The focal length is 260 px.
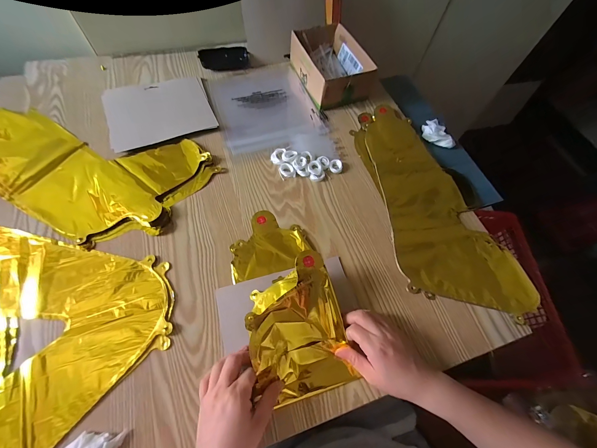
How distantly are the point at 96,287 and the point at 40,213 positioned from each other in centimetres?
17.5

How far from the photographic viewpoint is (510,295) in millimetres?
407

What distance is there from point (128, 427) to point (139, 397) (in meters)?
0.03

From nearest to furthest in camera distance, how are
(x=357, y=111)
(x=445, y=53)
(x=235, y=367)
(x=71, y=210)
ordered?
(x=235, y=367), (x=71, y=210), (x=357, y=111), (x=445, y=53)

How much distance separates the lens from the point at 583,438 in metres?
0.54

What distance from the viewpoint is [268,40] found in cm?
62.3

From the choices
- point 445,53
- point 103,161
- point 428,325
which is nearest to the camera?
point 428,325

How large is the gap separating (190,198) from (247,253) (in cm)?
14.8

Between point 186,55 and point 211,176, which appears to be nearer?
point 211,176

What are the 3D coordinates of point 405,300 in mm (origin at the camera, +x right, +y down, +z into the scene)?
(161, 115, 393)

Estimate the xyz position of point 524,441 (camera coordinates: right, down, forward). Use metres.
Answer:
(0.244, 0.235, 0.281)

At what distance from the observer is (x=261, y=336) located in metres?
0.32

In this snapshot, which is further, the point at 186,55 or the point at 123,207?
the point at 186,55

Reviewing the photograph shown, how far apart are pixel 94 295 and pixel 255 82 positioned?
532 mm

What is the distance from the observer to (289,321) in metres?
0.33

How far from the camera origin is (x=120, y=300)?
1.201 feet

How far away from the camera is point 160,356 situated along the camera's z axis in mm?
341

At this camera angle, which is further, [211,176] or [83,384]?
[211,176]

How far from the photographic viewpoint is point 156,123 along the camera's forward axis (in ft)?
1.72

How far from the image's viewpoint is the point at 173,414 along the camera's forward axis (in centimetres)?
31.3

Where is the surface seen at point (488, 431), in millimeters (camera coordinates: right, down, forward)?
(213, 232, 291)

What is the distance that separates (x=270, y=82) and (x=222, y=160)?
0.853 ft

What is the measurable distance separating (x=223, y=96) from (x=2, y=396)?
1.924 feet
